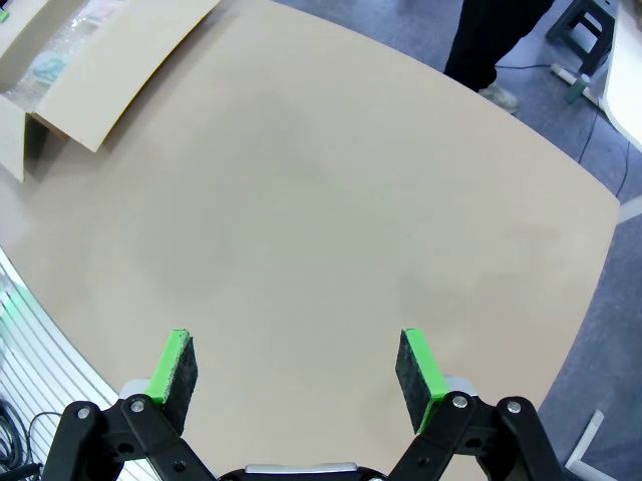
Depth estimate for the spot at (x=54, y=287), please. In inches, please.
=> 16.6 inches
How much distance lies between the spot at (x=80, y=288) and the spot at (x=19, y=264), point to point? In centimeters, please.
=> 15.5 centimeters
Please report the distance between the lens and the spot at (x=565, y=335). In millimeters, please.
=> 372 millimeters
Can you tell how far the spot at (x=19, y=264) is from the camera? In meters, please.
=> 0.432 meters
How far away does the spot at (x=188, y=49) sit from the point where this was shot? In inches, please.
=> 18.8 inches
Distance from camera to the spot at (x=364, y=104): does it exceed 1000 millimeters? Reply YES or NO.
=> NO
